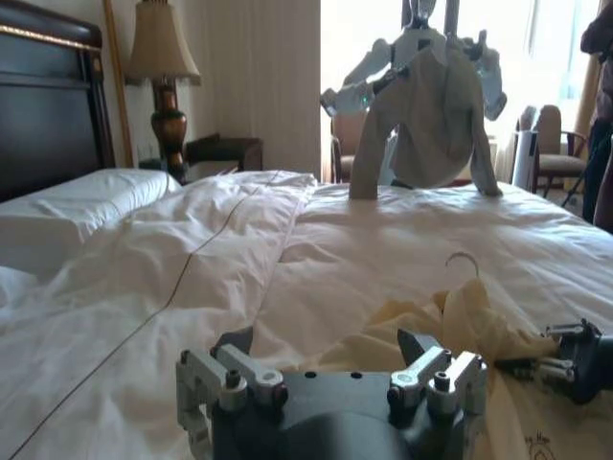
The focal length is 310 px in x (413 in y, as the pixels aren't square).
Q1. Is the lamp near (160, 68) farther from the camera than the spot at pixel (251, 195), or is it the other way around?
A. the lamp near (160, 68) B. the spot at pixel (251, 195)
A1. A

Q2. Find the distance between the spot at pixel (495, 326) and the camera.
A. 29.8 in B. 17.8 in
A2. B

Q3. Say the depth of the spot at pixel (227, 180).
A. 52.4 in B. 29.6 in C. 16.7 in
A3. A

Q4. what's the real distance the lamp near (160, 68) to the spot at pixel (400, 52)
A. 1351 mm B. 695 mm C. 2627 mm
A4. A

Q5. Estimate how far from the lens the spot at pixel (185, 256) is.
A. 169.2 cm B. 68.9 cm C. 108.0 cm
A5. B

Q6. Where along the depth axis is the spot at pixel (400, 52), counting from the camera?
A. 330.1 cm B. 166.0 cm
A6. B

